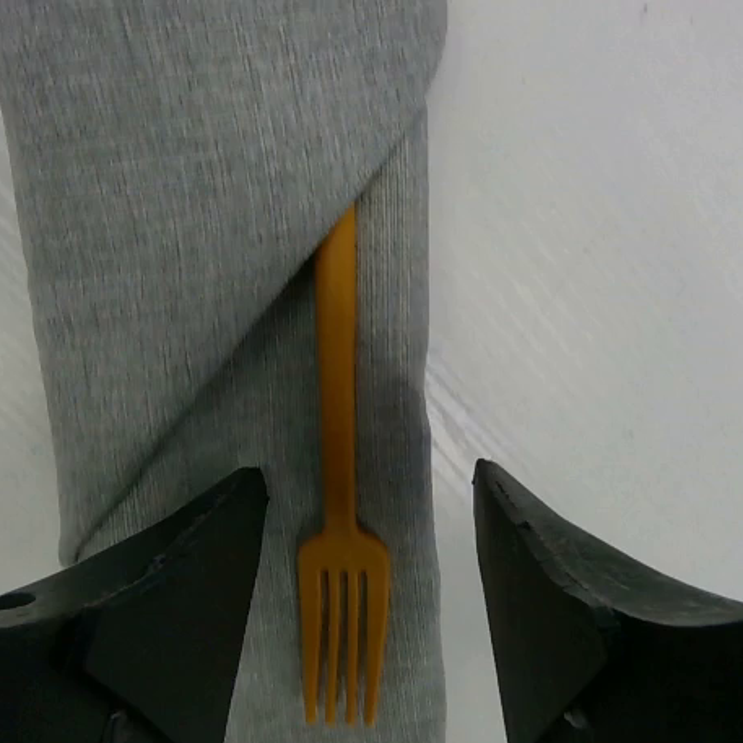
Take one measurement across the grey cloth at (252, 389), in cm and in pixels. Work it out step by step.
True size ≈ 7.9 cm
Edges: (47, 390), (421, 389)
Size in pixels = √((421 - 47)² + (390 - 389)²) = 374 px
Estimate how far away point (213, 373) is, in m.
0.127
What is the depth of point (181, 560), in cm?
9.1
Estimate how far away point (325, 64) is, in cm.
11.9
